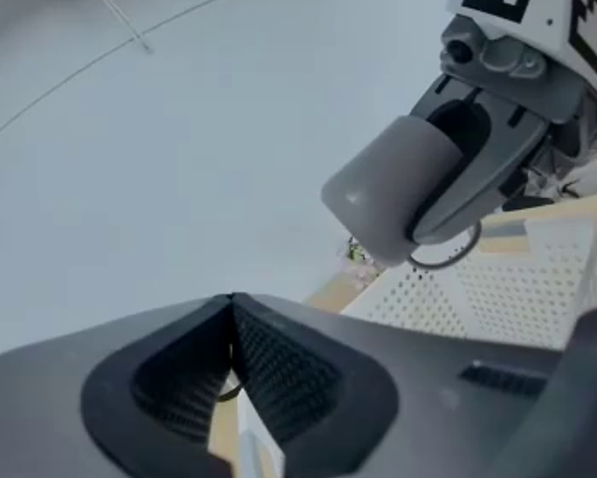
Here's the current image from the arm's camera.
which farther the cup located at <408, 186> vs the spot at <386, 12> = The spot at <386, 12>.
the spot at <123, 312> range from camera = 31.5 inches.
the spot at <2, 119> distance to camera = 22.3 inches.
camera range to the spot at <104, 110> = 29.2 inches.
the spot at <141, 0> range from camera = 29.4 inches.
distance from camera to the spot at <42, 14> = 21.7 inches.
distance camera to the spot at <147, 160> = 32.0 inches.
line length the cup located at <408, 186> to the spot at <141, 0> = 57.8 inches.
